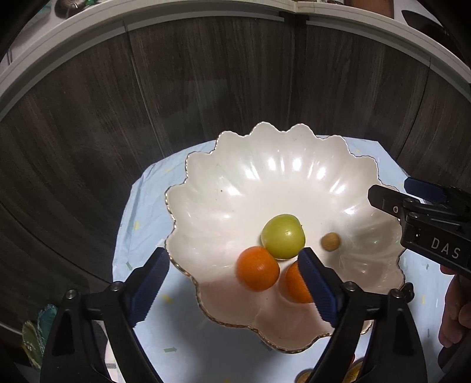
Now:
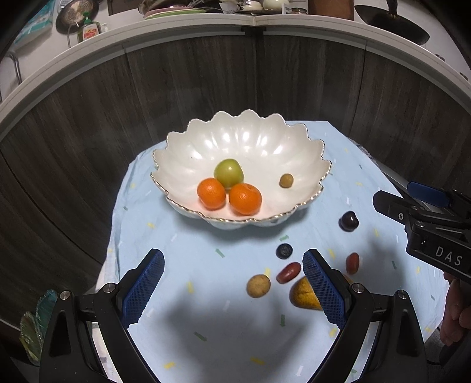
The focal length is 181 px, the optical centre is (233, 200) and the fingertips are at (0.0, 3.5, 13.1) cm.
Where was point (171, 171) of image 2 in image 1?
[193, 219]
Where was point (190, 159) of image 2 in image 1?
[220, 193]
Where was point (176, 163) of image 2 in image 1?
[200, 204]
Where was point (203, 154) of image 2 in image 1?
[238, 186]
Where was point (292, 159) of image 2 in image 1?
[354, 205]
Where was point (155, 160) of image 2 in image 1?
[169, 207]
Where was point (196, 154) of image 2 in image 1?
[228, 186]
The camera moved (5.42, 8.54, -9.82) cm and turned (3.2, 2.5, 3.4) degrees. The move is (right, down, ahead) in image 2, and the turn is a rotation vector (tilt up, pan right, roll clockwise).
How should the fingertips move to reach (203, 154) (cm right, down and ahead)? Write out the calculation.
Match in image 1: (238, 186)
Lens distortion: small
Corrected for the turn = (238, 186) rotated by (-3.2, -2.5, -3.4) degrees = (230, 196)
Parallax in y = 196 - 154 = 42 px
Pixels from centre = 196 - 200 = -4 px
Depth = (focal length * move down - pixels from centre * move ahead) / parallax = (181 * 8.54 - (-4) * (-9.82)) / 42 = (1545.74 - 39.28) / 42 = 1506.46 / 42 = 35.9 cm
Right of the camera: about -6.1 cm
Down from the camera: about -9.4 cm
Offset = (right, down, depth) - fingertips = (-6.1, -9.4, 35.9) - (0.0, 3.5, 13.1) = (-6.1, -12.9, 22.8) cm
Would the fingertips close on that exact spot? no
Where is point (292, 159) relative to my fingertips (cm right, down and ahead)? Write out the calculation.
Match in image 1: (354, 205)
Lens distortion: too large to triangulate
Depth: about 32.3 cm
Right of the camera: about 11.1 cm
Down from the camera: about -7.6 cm
Offset = (right, down, depth) - fingertips = (11.1, -7.6, 32.3) - (0.0, 3.5, 13.1) = (11.1, -11.1, 19.2) cm
Would the fingertips close on that exact spot? no
